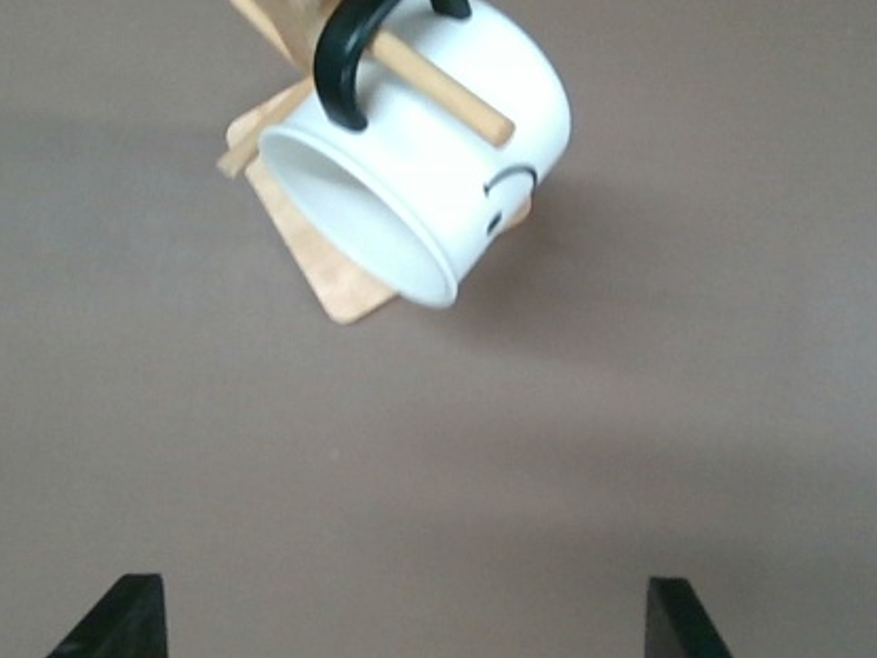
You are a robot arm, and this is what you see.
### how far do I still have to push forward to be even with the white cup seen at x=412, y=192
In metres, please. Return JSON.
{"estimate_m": 0.117}

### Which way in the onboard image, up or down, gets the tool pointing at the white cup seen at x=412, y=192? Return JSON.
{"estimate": "up"}

